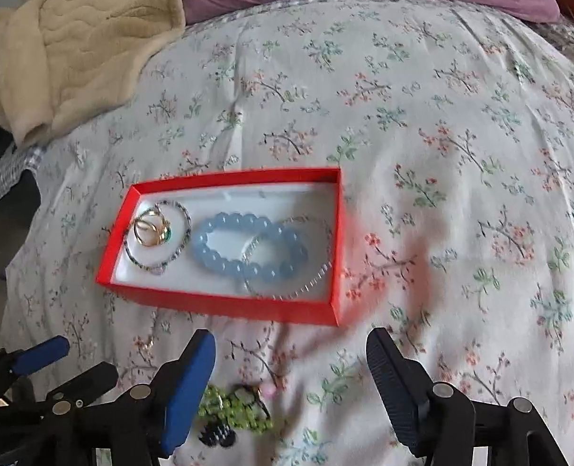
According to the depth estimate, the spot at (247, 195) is 21.4 cm from the camera.
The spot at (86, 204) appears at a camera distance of 35.6 cm.
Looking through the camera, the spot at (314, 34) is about 31.5 cm away.
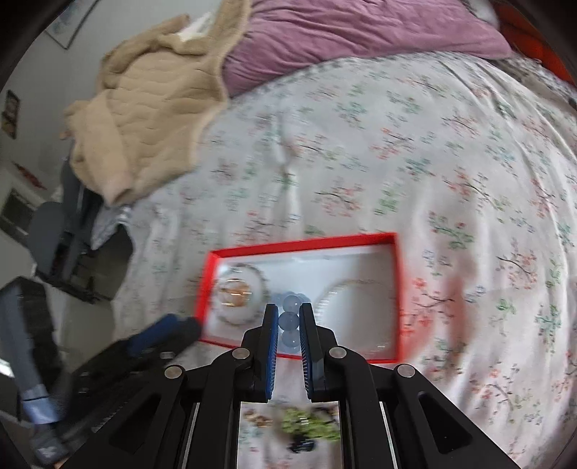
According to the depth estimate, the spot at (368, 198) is 22.9 cm from the camera.
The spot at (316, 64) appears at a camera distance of 34.9 cm.
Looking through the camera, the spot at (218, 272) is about 22.4 cm away.
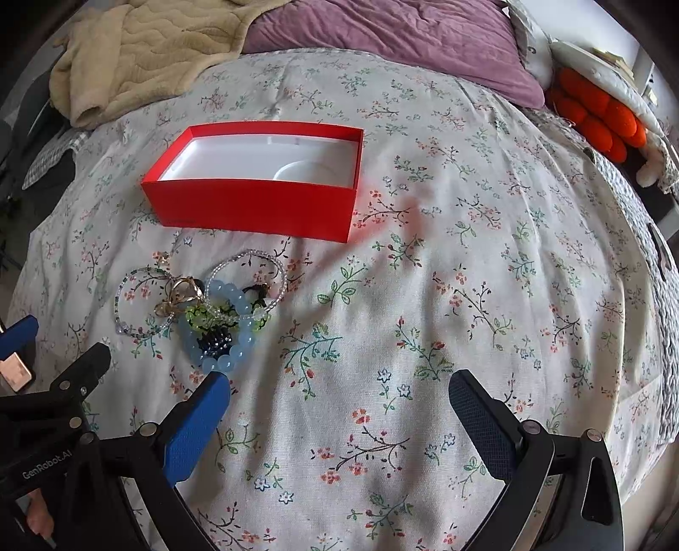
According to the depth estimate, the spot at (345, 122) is 28.8 cm from the camera.
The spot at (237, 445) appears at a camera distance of 13.2 cm.
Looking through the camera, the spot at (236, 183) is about 15.9 cm away.
